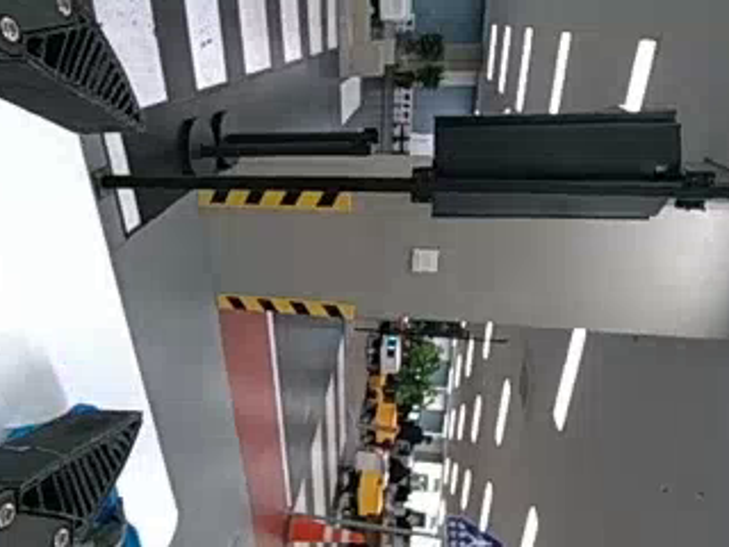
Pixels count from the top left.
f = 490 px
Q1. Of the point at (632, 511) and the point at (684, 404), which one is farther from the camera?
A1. The point at (632, 511)

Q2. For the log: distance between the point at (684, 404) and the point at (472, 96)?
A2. 1018 cm

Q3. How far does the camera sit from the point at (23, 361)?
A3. 47 cm

